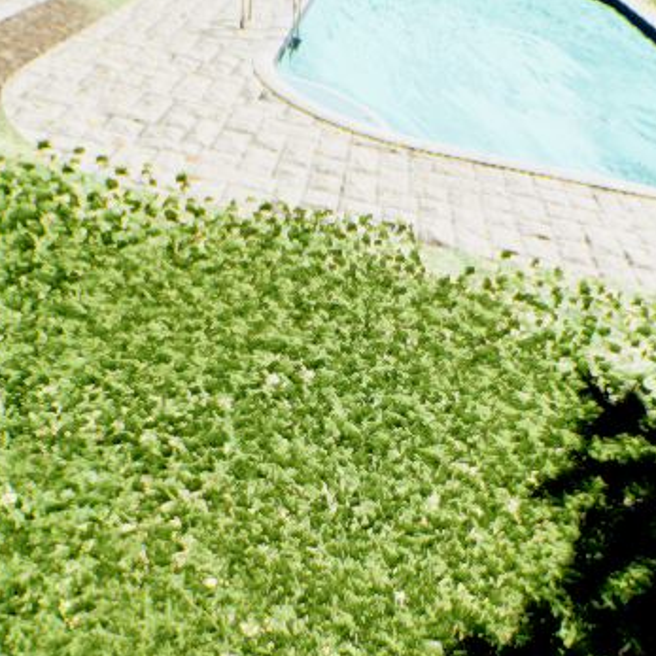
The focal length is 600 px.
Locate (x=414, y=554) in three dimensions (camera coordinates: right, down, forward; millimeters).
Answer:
(483, 1261, 3207)

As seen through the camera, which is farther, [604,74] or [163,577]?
[604,74]

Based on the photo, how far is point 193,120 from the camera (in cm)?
759

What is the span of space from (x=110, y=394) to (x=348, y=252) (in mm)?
2582

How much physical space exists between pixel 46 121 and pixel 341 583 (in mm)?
6043

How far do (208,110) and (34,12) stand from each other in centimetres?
399

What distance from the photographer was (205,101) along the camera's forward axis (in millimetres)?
8124

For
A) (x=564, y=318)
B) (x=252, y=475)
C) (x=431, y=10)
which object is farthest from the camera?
(x=431, y=10)

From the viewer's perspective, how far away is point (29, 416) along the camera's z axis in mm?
3689

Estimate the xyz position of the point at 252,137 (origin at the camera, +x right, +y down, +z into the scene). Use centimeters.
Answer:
(-86, -220, 747)

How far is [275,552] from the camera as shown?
3113 millimetres

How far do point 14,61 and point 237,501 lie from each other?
723 centimetres

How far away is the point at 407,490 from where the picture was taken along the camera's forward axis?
353 cm

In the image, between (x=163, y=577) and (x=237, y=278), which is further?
(x=237, y=278)

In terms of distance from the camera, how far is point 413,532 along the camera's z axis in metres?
3.31

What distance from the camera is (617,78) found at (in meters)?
20.8

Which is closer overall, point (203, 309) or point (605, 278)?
point (203, 309)

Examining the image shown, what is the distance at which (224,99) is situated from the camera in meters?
8.28

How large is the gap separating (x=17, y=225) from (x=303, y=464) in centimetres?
327

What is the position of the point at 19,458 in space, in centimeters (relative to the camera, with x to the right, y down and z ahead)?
(-166, 72, 334)

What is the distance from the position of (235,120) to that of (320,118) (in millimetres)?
1127

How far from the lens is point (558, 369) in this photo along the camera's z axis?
4706 mm

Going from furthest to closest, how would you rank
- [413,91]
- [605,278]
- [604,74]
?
[604,74]
[413,91]
[605,278]
